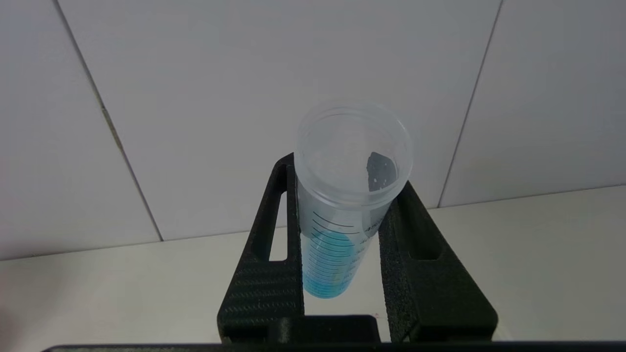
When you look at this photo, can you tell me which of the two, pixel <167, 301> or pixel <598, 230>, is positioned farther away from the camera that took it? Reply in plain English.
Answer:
Between pixel <167, 301> and pixel <598, 230>, the more distant from the lens is pixel <598, 230>.
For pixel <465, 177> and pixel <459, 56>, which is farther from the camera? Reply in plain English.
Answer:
Of pixel <465, 177> and pixel <459, 56>, the more remote from the camera is pixel <465, 177>.
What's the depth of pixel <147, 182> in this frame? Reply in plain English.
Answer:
The depth of pixel <147, 182> is 14.7 inches.
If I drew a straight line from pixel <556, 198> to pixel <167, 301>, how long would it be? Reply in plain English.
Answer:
The distance of pixel <556, 198> from pixel <167, 301> is about 22.6 inches.
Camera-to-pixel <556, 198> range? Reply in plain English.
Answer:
The camera sees pixel <556, 198> at a depth of 19.1 inches.
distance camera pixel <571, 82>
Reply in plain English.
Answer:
The picture puts pixel <571, 82> at a depth of 14.9 inches.
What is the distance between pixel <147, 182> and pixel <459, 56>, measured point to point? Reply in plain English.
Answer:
Straight-line distance, pixel <147, 182> to pixel <459, 56>: 15.0 inches.
